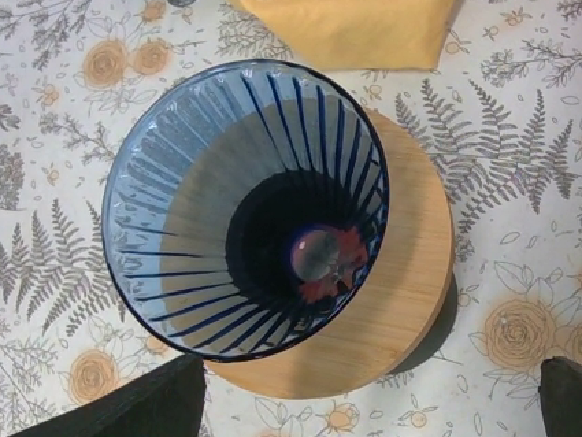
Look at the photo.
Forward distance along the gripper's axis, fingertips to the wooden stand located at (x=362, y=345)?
1.8 inches.
